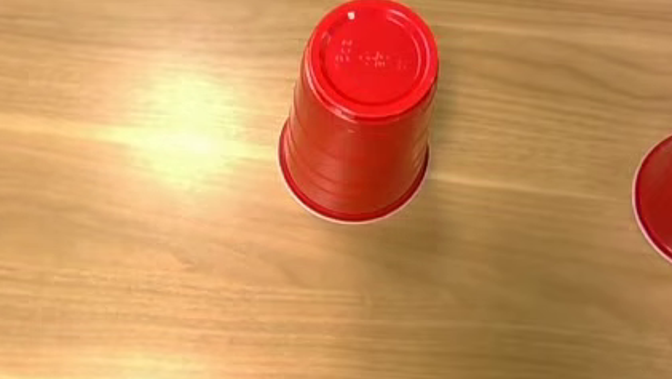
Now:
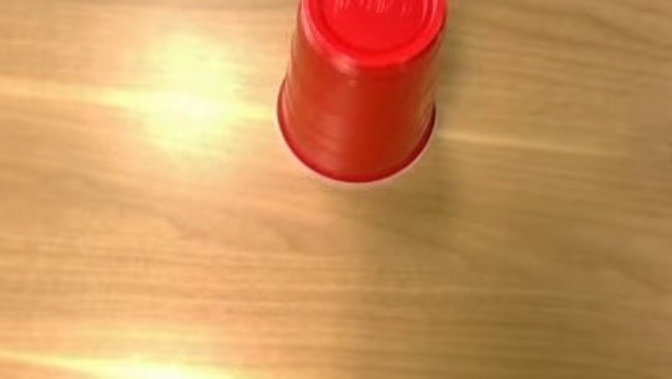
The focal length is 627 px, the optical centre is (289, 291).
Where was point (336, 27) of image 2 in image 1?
[335, 80]
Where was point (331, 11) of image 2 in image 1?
[331, 66]
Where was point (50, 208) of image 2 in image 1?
[60, 240]
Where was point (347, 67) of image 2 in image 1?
[345, 117]
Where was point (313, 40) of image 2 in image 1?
[315, 91]
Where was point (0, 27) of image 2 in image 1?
[17, 68]
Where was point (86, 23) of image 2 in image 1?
[99, 65]
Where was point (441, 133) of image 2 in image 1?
[432, 175]
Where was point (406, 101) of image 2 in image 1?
[400, 147]
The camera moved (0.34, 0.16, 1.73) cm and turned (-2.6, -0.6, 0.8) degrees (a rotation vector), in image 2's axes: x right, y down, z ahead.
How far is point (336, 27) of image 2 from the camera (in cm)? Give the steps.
Match in image 1: (335, 80)
Lens distortion: small
With the camera's turn undone = (335, 80) rotated by (2.6, 0.6, -0.8) degrees = (339, 47)
Parallax in y = 47 - 27 = 20 px
Pixels from centre = 47 - 291 = -244 px
Depth = (focal length * move down - pixels from centre * move ahead) / parallax = (627 * 0.16 - (-244) * 1.73) / 20 = (100.32 - (-422.12)) / 20 = 522.44 / 20 = 26.1 cm
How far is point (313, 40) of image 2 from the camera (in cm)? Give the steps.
Match in image 1: (315, 91)
Lens distortion: small
With the camera's turn undone = (315, 91) rotated by (2.6, 0.6, -0.8) degrees = (319, 59)
Parallax in y = 59 - 40 = 19 px
Pixels from centre = 59 - 291 = -232 px
Depth = (focal length * move down - pixels from centre * move ahead) / parallax = (627 * 0.16 - (-232) * 1.73) / 19 = (100.32 - (-401.36)) / 19 = 501.68 / 19 = 26.4 cm
